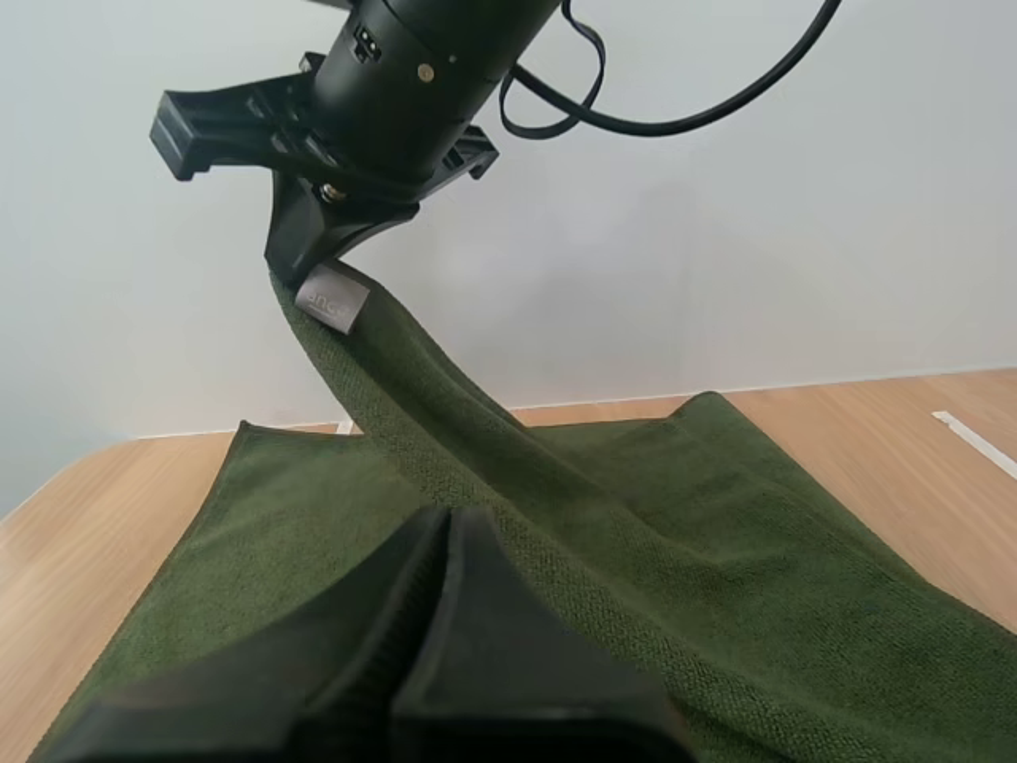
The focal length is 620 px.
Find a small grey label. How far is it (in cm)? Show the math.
Pixel: (334, 298)
Edge pixels: (304, 282), (358, 312)
Size in pixels = sqrt((358 - 304)**2 + (312 - 282)**2) = 62 px
True size ~ 2.7 cm
Distance from the camera = focal length * true size / size in pixels = 620 * 2.7 / 62 = 27.0 cm
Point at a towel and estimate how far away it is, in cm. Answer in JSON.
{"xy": [746, 541], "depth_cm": 33.6}
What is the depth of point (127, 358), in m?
0.477
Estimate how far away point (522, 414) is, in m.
0.495
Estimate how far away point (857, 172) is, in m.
0.425
